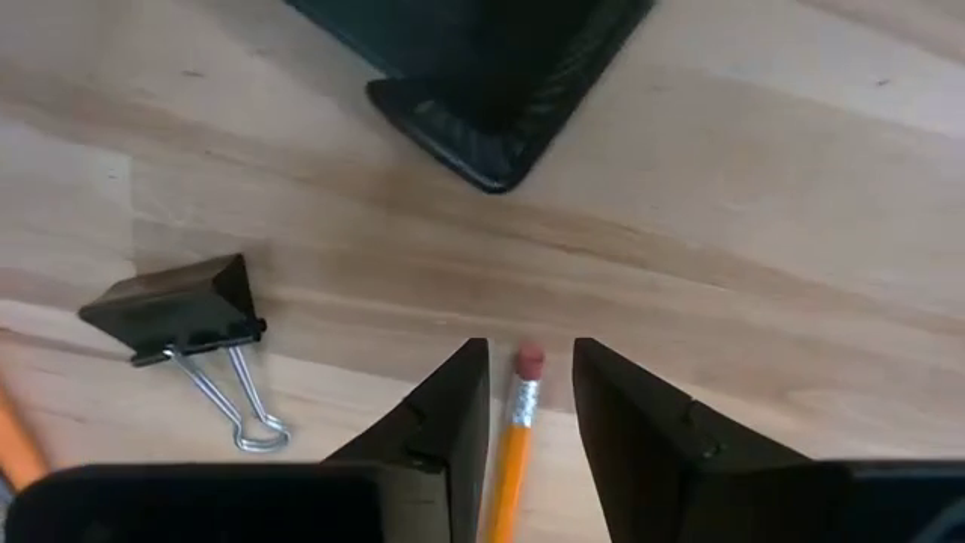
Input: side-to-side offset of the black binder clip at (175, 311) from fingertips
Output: Roughly 3.2 inches to the left for the black binder clip at (175, 311).
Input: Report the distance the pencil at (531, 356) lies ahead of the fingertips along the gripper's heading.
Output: Looks like 0.5 inches.
